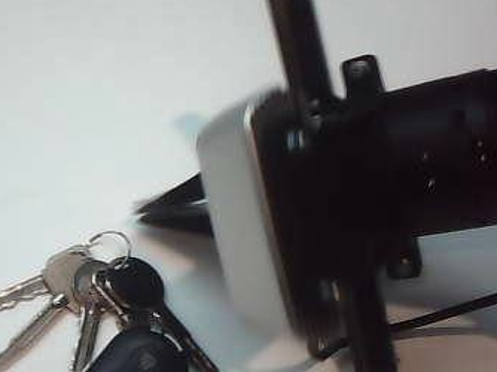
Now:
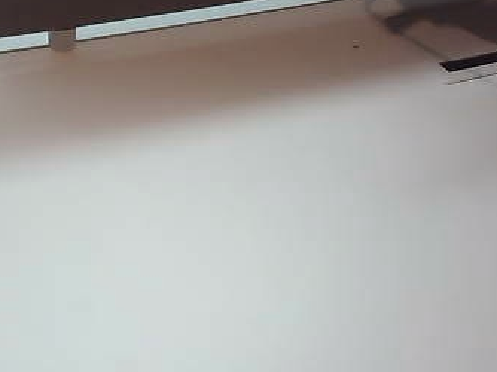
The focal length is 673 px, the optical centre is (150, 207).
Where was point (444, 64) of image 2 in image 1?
out of view
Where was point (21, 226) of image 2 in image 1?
out of view
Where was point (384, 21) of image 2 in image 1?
out of view
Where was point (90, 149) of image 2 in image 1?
out of view
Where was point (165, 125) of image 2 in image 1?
out of view
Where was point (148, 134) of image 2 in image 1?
out of view
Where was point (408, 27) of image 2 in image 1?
out of view
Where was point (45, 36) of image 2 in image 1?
out of view
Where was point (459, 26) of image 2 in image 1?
out of view
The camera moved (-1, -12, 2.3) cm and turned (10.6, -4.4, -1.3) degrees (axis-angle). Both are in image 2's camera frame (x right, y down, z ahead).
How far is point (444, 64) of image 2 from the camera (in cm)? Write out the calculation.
Match in image 1: out of view, so can't triangulate
Estimated depth ~ 61.6 cm
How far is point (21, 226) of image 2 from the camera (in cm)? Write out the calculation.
Match in image 1: out of view, so can't triangulate
Estimated depth ~ 43.8 cm
